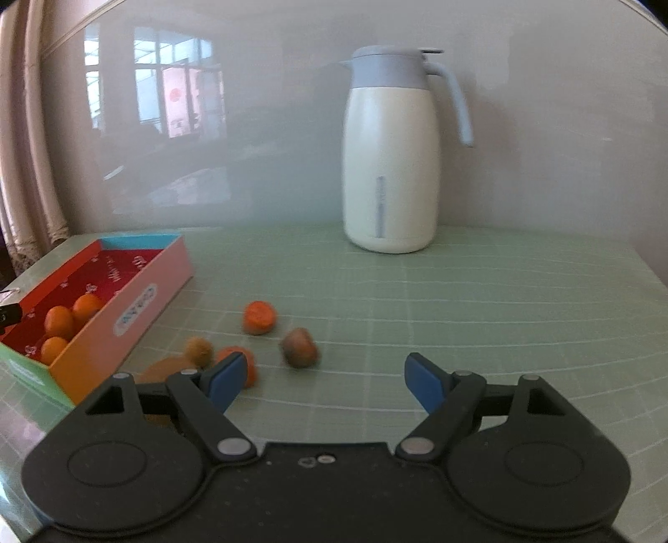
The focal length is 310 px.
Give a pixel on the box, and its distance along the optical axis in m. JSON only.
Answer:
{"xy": [138, 309], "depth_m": 0.274}

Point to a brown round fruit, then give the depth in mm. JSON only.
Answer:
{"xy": [299, 347], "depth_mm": 231}

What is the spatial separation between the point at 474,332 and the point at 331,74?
41.6cm

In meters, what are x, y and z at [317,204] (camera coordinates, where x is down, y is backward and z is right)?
(-0.137, -0.517, -0.019)

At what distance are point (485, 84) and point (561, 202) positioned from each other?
246mm

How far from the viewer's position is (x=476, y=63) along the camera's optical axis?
0.35 metres

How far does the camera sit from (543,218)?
45.2 centimetres

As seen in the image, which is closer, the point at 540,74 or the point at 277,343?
the point at 277,343

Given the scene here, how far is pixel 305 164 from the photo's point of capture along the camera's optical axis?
0.49 m

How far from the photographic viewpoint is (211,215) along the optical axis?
22.03 inches

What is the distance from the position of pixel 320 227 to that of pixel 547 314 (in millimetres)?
355

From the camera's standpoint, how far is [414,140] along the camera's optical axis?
12.99 inches

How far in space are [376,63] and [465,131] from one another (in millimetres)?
134

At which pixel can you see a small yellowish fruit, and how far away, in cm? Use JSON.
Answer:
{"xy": [199, 350], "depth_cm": 23.8}

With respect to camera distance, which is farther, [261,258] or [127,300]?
[261,258]

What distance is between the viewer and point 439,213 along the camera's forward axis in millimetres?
489

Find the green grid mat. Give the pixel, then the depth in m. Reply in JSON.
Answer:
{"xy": [459, 313], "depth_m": 0.293}

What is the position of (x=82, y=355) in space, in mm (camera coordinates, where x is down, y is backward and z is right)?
(58, -195, -203)

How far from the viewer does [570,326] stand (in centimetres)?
25.5

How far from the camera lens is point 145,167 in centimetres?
52.7

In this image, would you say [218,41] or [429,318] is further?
[218,41]

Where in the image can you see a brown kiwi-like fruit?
(161, 370)
